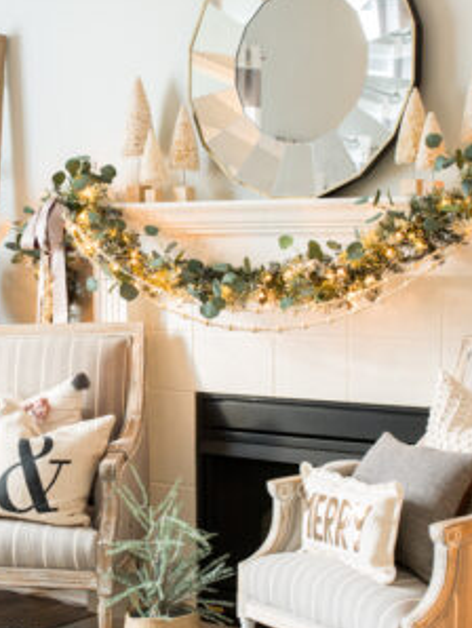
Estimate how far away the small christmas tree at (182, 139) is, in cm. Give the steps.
Endpoints: (184, 106), (184, 172)
Physical span ≈ 20.7 cm
Span in the image = 172 − 106 = 66 px
Focal length ≈ 1540 px
Distance = focal length × physical span ÷ span in the image = 1540 × 20.7 ÷ 66 = 483.0 cm
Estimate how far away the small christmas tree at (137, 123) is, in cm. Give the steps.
Endpoints: (140, 78), (129, 158)
Physical span ≈ 25.1 cm
Span in the image = √((140 − 129)² + (158 − 78)²) = 81 px
Distance = focal length × physical span ÷ span in the image = 1540 × 25.1 ÷ 81 = 477.2 cm
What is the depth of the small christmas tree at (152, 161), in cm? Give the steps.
Endpoints: (154, 130), (154, 201)
Physical span ≈ 22.2 cm
Span in the image = 201 − 130 = 71 px
Distance = focal length × physical span ÷ span in the image = 1540 × 22.2 ÷ 71 = 481.5 cm
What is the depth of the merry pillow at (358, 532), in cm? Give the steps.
Endpoints: (303, 467), (391, 583)
Physical span ≈ 35.4 cm
Span in the image = √((391 − 303)² + (583 − 467)²) = 146 px
Distance = focal length × physical span ÷ span in the image = 1540 × 35.4 ÷ 146 = 373.4 cm
